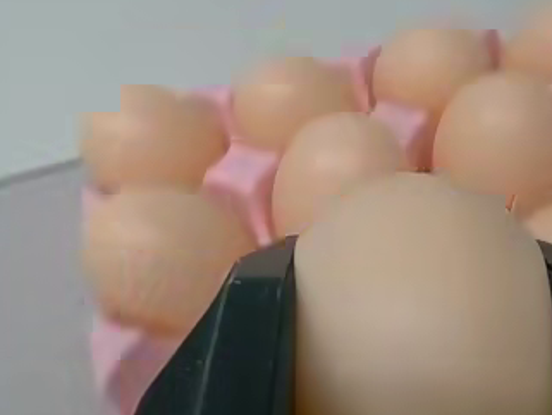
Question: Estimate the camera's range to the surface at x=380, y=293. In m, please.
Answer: That's 0.078 meters.

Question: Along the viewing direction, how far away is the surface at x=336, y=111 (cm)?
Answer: It's about 19.8 centimeters away.

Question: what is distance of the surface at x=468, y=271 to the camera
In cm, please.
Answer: 7.8 centimeters from the camera.

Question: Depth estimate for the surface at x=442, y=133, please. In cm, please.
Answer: Around 18.4 centimeters.

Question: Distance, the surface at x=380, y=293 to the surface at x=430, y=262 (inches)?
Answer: Around 0.3 inches, point to point.

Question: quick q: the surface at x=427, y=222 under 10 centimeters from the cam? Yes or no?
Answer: yes

